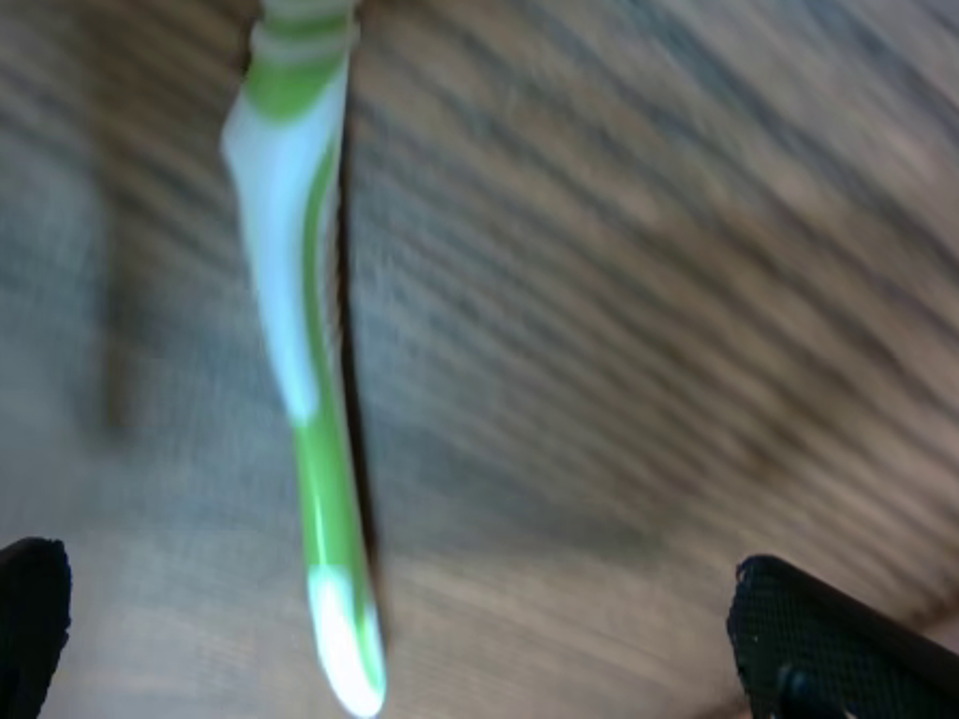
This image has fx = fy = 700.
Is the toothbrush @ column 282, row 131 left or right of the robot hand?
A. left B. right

A

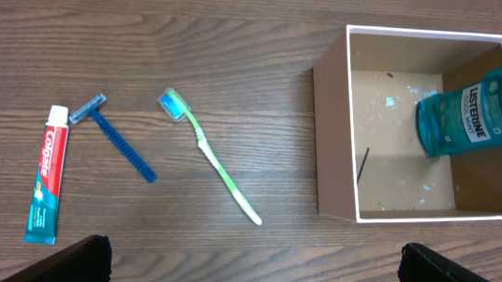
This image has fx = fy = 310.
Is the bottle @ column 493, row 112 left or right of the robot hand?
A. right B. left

A

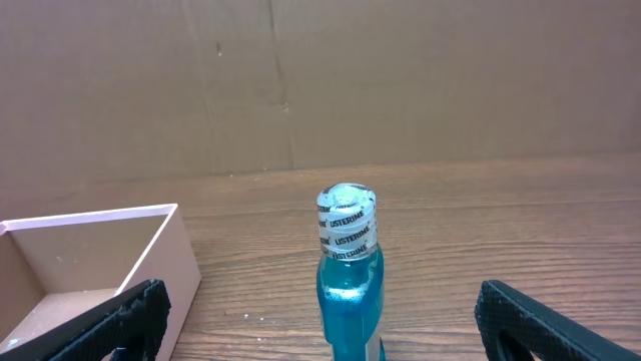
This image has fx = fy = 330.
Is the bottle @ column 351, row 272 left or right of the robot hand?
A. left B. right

B

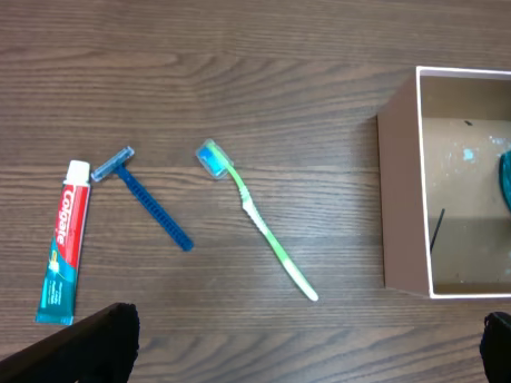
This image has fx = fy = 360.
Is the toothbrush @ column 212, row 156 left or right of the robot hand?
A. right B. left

B

